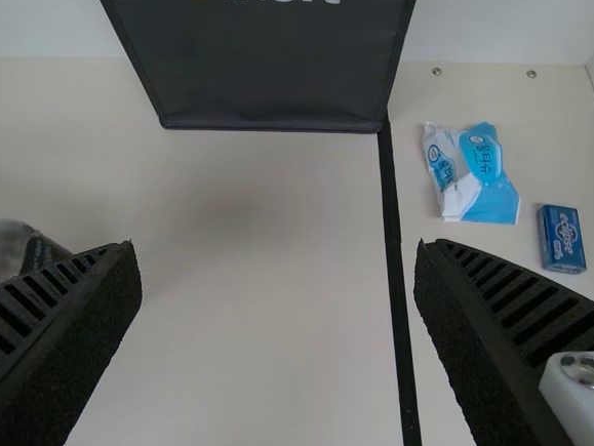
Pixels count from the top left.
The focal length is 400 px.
### Range to the bottle located at (13, 253)?
A. 28.8 cm B. 13.9 cm C. 6.7 cm D. 59.4 cm
A

### Please tell me whether pixel (395, 171) or pixel (149, 402) is farther from the camera.
A. pixel (395, 171) B. pixel (149, 402)
A

### Range to pixel (522, 180)?
A. 6.6 cm B. 13.0 cm C. 25.6 cm D. 50.5 cm
D

### How far into the scene is pixel (250, 323), counting from the camera?
A. 42.7 cm B. 93.1 cm
A

### What's the camera depth reading for pixel (216, 294)?
A. 169.8 cm B. 44.0 cm C. 86.4 cm
B

